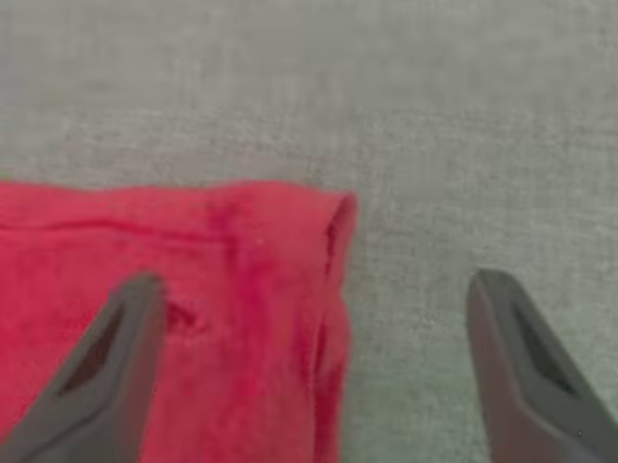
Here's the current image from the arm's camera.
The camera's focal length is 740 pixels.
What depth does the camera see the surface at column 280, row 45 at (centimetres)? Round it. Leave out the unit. 18
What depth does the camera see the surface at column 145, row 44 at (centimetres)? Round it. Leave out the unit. 18
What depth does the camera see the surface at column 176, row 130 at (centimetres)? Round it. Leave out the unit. 17
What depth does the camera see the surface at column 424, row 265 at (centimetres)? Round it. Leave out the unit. 16
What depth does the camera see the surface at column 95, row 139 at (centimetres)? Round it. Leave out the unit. 17
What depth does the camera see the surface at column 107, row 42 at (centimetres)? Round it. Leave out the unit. 18
